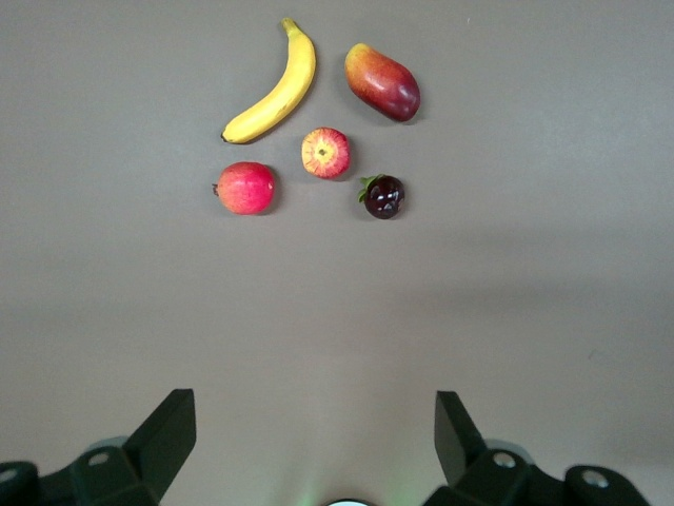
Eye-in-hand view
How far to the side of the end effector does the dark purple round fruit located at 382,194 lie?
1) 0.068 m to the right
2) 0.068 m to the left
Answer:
1) 0.068 m to the right
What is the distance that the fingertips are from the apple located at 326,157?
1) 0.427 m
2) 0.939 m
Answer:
1) 0.427 m
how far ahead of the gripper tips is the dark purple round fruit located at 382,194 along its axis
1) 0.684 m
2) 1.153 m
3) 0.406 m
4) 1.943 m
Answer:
3) 0.406 m
